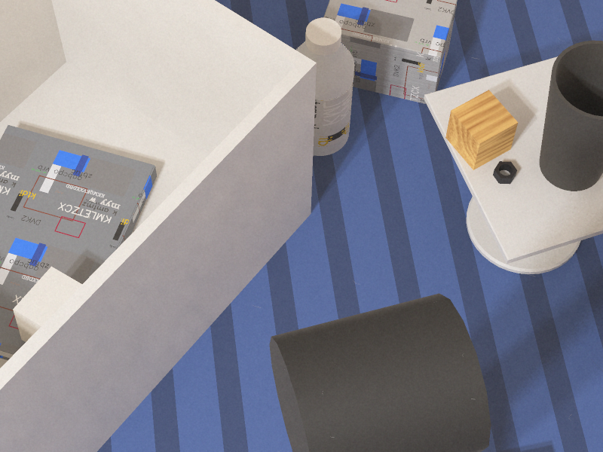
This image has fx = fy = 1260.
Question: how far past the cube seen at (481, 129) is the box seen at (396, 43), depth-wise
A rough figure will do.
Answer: Roughly 151 mm

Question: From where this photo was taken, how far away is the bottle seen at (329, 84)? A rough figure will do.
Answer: Roughly 1078 mm

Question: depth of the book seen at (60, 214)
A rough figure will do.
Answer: Roughly 1107 mm

